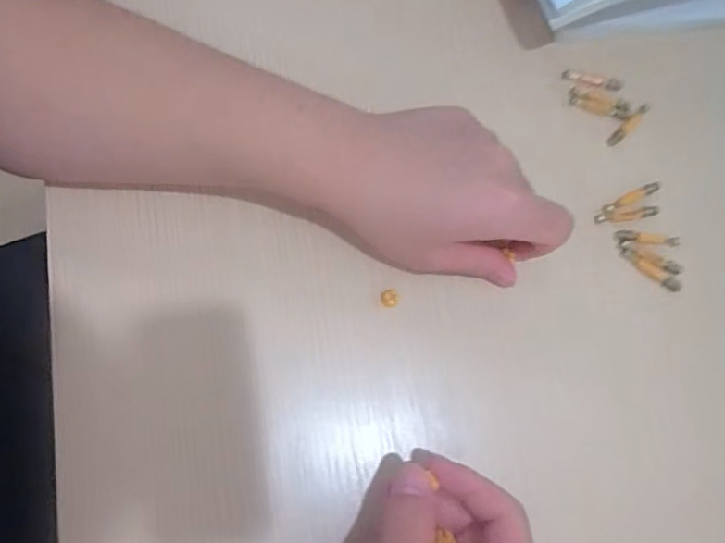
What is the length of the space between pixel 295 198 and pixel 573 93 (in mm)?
208

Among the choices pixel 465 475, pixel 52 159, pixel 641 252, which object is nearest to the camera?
pixel 465 475

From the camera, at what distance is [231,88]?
11.16 inches

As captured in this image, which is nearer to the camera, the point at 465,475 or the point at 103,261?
the point at 465,475

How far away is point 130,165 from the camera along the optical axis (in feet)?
1.036

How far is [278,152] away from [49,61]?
0.126 meters

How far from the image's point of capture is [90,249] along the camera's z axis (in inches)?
13.03

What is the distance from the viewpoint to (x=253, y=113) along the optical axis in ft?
0.951

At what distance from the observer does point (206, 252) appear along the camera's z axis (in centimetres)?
34.0

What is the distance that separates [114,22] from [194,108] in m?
0.061

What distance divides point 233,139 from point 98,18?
9.2 centimetres

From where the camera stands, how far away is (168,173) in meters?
0.319

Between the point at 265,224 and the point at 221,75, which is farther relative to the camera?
the point at 265,224

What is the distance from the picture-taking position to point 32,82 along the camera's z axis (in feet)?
0.934

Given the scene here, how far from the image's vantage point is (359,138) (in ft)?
0.957

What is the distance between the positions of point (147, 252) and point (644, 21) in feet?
1.197

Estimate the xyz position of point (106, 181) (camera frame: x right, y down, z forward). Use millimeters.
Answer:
(-152, -53, 325)

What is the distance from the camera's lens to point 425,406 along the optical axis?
35.3cm

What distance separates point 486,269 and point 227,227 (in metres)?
0.159

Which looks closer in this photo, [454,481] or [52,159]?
[454,481]

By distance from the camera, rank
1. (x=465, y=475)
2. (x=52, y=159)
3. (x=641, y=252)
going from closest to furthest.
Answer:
(x=465, y=475) → (x=52, y=159) → (x=641, y=252)

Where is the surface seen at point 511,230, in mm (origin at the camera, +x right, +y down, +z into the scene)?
(77, -21, 296)

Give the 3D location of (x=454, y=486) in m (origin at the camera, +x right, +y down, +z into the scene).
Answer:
(0.045, 0.107, 0.281)
